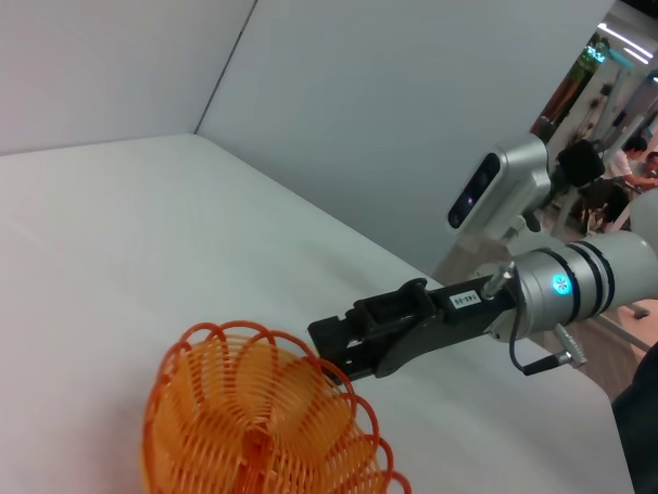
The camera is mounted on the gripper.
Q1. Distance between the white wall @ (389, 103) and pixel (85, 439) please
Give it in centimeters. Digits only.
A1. 56.4

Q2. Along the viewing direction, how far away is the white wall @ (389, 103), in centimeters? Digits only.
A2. 78.1

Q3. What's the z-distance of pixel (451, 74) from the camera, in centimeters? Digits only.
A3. 76.1

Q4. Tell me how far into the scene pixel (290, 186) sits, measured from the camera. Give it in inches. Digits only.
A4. 32.8

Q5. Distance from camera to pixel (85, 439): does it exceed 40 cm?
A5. no

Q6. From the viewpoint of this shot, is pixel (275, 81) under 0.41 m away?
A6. no

